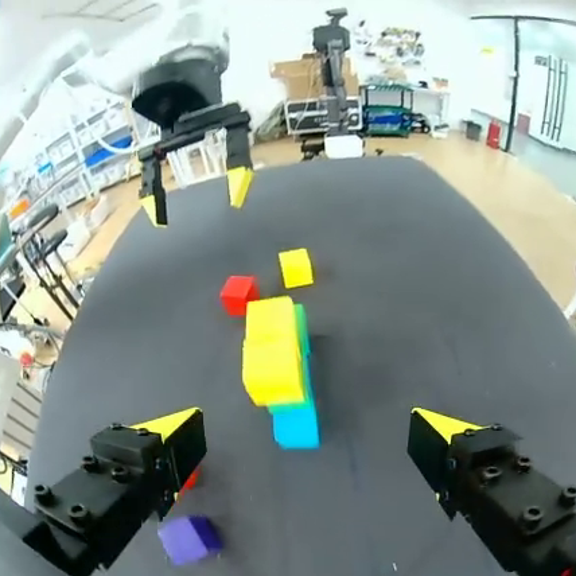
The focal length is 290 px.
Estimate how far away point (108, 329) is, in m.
0.302
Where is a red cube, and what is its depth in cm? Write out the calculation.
Location: (241, 288)
Edges: (240, 276), (240, 315)
Span in pixels = 315 − 276 = 39 px
True span ≈ 4.1 cm
Distance = focal length × true span / span in pixels = 290 × 4.1 / 39 = 30.5 cm
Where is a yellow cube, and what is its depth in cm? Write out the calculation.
Location: (295, 261)
Edges: (293, 251), (299, 285)
Span in pixels = √((299 − 293)² + (285 − 251)²) = 35 px
True span ≈ 3.9 cm
Distance = focal length × true span / span in pixels = 290 × 3.9 / 35 = 32.3 cm
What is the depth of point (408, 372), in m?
0.238
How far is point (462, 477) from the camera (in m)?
0.062
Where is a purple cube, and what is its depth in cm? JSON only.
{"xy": [190, 538], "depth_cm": 12.9}
